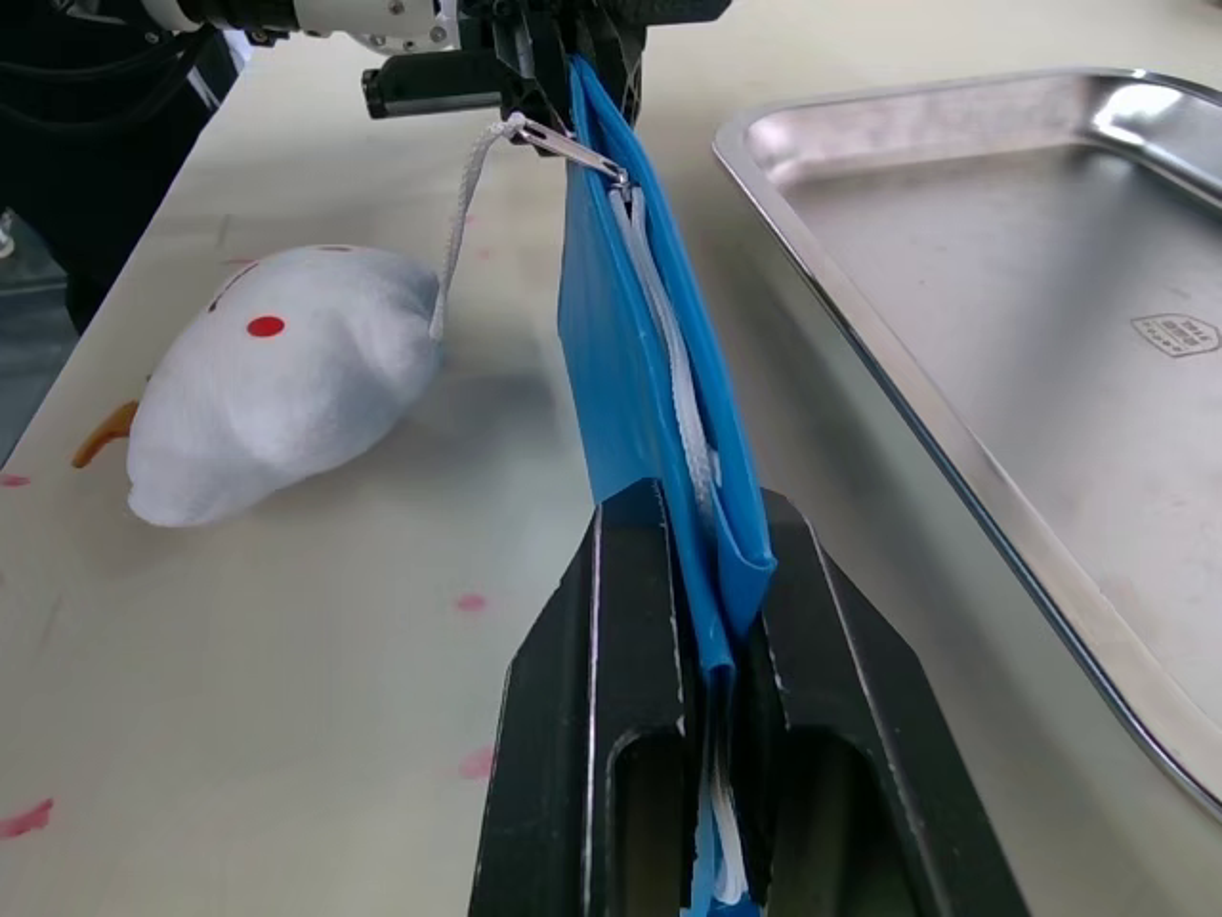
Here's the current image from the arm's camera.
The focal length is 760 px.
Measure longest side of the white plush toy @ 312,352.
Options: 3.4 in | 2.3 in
3.4 in
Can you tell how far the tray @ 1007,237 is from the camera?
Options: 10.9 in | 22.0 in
10.9 in
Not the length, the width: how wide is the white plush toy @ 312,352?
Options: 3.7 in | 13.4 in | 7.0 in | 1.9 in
1.9 in
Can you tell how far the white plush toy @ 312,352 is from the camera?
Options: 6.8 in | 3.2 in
6.8 in
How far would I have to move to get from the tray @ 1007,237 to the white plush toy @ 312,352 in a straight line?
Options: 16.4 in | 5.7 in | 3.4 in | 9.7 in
9.7 in
